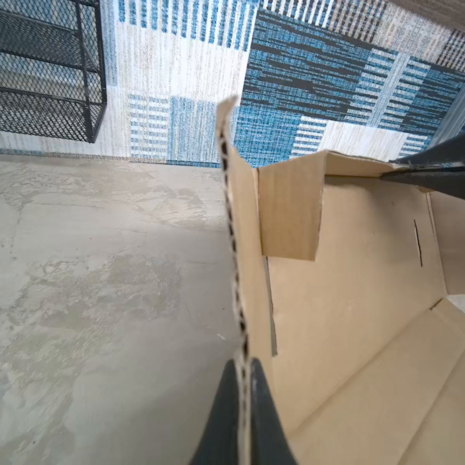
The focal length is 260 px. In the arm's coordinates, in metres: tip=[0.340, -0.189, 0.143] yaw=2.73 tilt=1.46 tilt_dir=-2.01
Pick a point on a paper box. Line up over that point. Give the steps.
Paper box: pixel (360, 306)
Spot straight below the gripper: (240, 374)
Error right in the image ≈ 0.106 m
Error up in the image ≈ 0.083 m
Image right, in the arm's axes = (cos(yaw), sin(yaw)) = (cos(2.73), sin(2.73)) = (-0.916, 0.400)
Image up, in the arm's axes = (-sin(yaw), cos(yaw)) = (-0.400, -0.916)
Move = error right × image right + error up × image up = 0.106 × (-0.916, 0.400) + 0.083 × (-0.400, -0.916) = (-0.130, -0.034) m
Target = tip + move = (0.340, -0.189) + (-0.130, -0.034) = (0.210, -0.223) m
Distance to move = √((-0.130)² + (-0.034)²) = 0.134 m
Lined up to begin with (within 0.02 m)? 0.134 ≥ 0.02, so no
